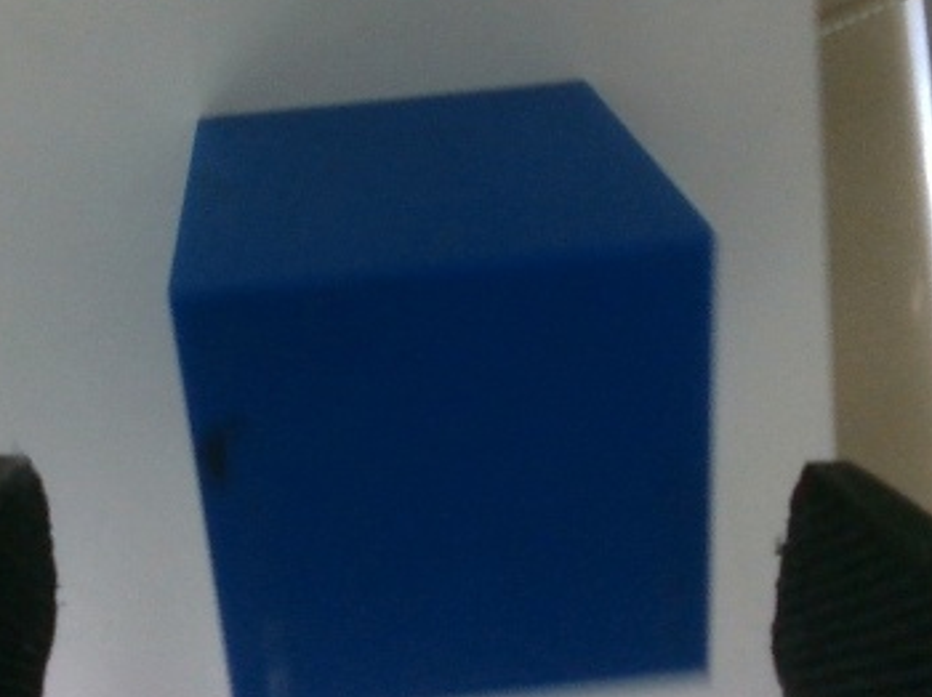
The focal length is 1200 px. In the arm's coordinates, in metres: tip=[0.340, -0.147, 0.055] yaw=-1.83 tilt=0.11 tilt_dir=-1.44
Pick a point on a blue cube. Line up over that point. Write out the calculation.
Blue cube: pixel (432, 373)
Going straight down, the gripper lands at: (410, 556)
Gap right in the picture ≈ 0.002 m
Gap up in the picture ≈ 0.020 m
Picture right, in the arm's axes = (cos(yaw), sin(yaw)) = (cos(-1.83), sin(-1.83)) = (-0.256, -0.967)
Picture up, in the arm's axes = (-sin(yaw), cos(yaw)) = (0.967, -0.256)
Move = gap right × picture right + gap up × picture up = 0.002 × (-0.256, -0.967) + 0.020 × (0.967, -0.256) = (0.019, -0.007) m
Goal = tip + move = (0.340, -0.147) + (0.019, -0.007) = (0.359, -0.154) m
Length of the move = √(0.019² + (-0.007)²) = 0.02025 m
Lined up to begin with (within 0.02 m)? 0.02025 ≥ 0.02, so no
